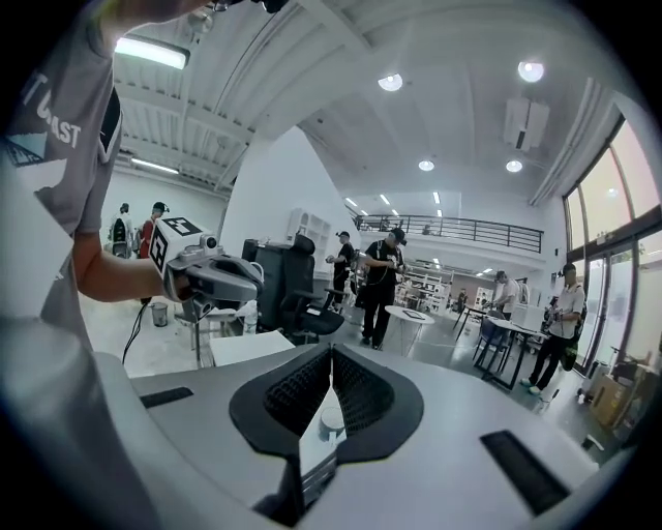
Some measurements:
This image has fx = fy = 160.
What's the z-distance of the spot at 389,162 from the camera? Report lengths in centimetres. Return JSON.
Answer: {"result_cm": 505.0}
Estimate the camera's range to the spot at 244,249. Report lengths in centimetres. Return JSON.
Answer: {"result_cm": 188.1}
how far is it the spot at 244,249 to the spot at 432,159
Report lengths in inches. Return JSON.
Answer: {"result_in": 238.9}
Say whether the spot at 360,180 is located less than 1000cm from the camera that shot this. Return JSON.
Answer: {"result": true}
